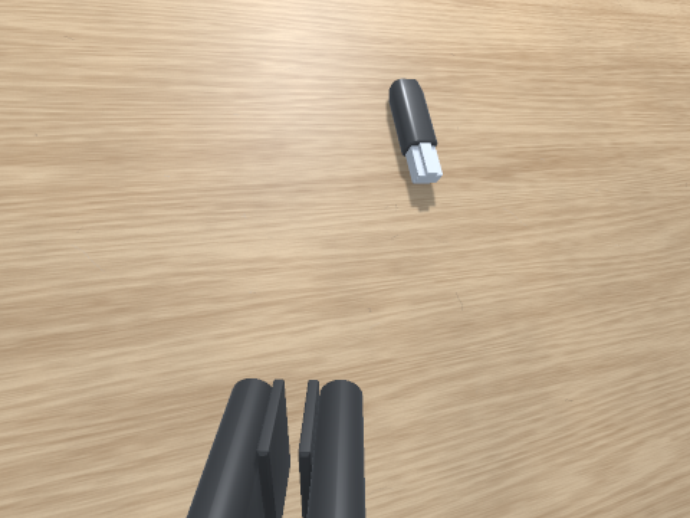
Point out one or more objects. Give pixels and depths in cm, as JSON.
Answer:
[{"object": "plug", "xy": [414, 130], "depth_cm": 18.5}]

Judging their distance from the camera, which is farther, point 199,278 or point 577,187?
point 577,187

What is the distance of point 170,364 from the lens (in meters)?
0.141

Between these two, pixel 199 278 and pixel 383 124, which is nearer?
pixel 199 278

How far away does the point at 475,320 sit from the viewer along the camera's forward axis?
0.175 m

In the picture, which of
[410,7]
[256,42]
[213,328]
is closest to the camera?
[213,328]

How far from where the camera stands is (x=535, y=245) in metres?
0.196

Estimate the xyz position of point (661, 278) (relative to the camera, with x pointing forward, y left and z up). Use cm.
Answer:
(20.9, -15.5, -1.0)

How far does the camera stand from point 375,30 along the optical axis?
8.54 inches

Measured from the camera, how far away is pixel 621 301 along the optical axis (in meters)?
0.198

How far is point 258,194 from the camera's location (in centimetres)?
17.0

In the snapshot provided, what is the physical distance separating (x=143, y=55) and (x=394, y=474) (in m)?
0.191

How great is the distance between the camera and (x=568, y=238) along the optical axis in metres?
0.203

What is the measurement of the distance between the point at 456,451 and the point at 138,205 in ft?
0.481

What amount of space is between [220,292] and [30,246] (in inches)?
2.48

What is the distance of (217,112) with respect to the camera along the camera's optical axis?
17.8 cm

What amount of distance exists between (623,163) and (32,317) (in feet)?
0.902

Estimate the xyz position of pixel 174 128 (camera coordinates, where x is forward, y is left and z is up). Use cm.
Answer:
(17.1, 6.8, 5.2)
